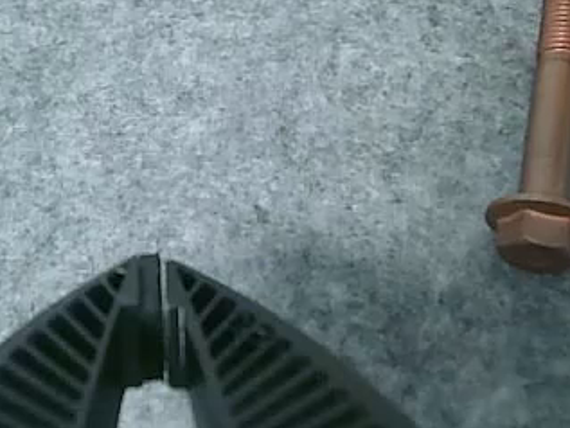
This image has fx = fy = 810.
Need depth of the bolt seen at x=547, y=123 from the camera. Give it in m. Approximately 0.175m
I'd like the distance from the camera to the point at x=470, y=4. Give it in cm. Approximately 19.8cm
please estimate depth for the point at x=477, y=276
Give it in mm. Approximately 175mm
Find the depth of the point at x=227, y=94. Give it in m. Approximately 0.194m
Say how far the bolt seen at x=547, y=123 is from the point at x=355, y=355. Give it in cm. Approximately 6.3cm
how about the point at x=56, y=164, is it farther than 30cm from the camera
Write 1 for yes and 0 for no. 0
